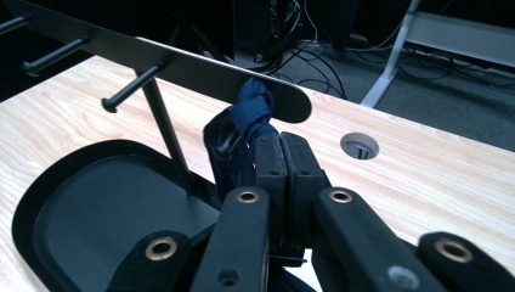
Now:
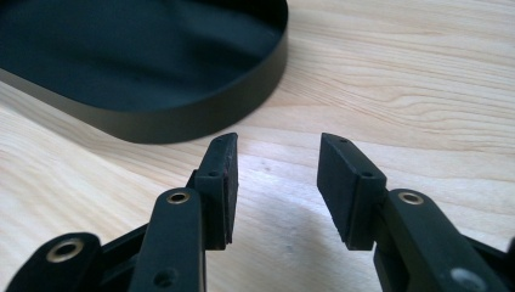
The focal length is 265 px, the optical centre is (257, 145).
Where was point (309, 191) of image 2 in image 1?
out of view
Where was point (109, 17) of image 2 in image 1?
[145, 211]
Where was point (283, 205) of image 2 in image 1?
out of view
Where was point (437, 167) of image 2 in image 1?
out of view
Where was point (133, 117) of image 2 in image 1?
out of view
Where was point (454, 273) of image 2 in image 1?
on the gripper
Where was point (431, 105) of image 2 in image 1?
out of view
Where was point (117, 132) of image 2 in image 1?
out of view
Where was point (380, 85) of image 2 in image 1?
out of view
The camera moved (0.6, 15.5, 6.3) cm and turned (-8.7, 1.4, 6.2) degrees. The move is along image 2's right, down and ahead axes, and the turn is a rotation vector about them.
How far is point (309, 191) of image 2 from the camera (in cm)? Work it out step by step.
Same point in image 1: out of view, so can't triangulate
Estimated depth ~ 13.0 cm
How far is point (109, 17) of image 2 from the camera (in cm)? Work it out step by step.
Same point in image 1: (145, 211)
Lens distortion: small
Without the rotation = (145, 211) rotated by (8.7, -1.4, -6.2) degrees = (146, 182)
Parallax in y = 182 - 17 = 165 px
Pixels from centre = 182 - 145 = 37 px
Depth = (focal length * move down - pixels from centre * move ahead) / parallax = (265 * 15.5 - 37 * 6.3) / 165 = (4107.5 - 233.1) / 165 = 3874.4 / 165 = 23.5 cm
